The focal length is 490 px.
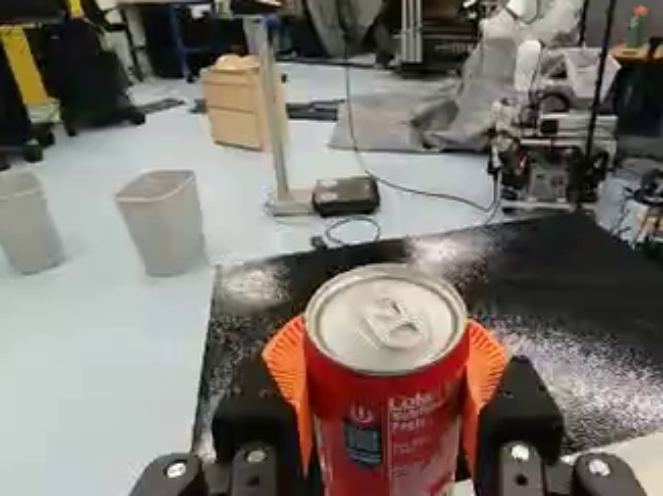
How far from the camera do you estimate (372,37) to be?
310.32 inches

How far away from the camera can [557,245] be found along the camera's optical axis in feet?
1.785

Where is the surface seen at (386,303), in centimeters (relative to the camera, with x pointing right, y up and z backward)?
(2.0, -1.9, -17.0)

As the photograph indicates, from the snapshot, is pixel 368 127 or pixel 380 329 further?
pixel 368 127

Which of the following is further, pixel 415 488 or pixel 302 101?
pixel 302 101

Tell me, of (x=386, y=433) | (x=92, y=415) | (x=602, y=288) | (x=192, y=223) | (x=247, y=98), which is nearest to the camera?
(x=386, y=433)

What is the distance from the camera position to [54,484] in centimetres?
133.8

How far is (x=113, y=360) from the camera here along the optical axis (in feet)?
5.833

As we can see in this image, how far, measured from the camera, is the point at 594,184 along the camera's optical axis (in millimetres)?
2274

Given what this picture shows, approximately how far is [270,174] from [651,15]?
8.543 feet

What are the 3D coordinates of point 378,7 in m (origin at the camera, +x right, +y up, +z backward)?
(0.767, 3.847, -7.791)

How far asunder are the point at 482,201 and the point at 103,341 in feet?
6.303

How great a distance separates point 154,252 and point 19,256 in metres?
0.658

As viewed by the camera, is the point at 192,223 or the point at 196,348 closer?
the point at 196,348

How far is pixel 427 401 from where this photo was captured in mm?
155

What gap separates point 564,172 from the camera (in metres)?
2.285

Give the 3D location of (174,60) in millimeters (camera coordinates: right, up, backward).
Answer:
(-2114, 2572, -7025)

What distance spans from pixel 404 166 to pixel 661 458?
3060 millimetres

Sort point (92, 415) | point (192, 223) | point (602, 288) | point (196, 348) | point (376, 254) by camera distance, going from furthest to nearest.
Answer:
1. point (192, 223)
2. point (196, 348)
3. point (92, 415)
4. point (376, 254)
5. point (602, 288)

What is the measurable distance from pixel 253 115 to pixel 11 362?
2.344m

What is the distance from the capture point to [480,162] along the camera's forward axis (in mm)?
3198

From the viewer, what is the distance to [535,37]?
218.9cm

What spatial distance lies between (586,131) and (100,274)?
231.6 centimetres
